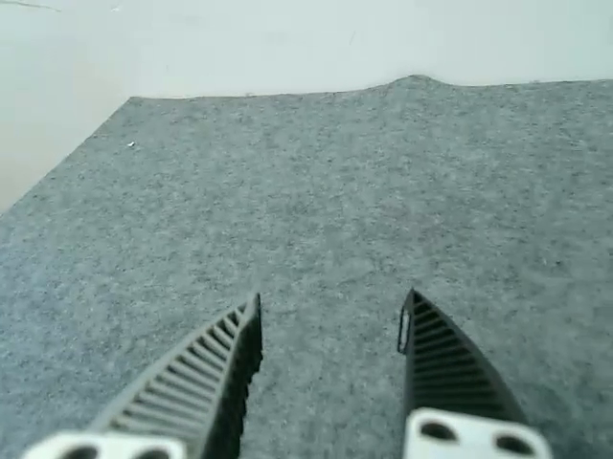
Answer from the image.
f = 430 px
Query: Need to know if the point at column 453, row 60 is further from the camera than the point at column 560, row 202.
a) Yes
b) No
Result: a) Yes
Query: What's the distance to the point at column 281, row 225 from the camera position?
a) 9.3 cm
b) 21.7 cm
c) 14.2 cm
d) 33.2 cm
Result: d) 33.2 cm
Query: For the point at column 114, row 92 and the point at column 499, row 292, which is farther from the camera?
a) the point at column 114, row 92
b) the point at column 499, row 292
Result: a) the point at column 114, row 92
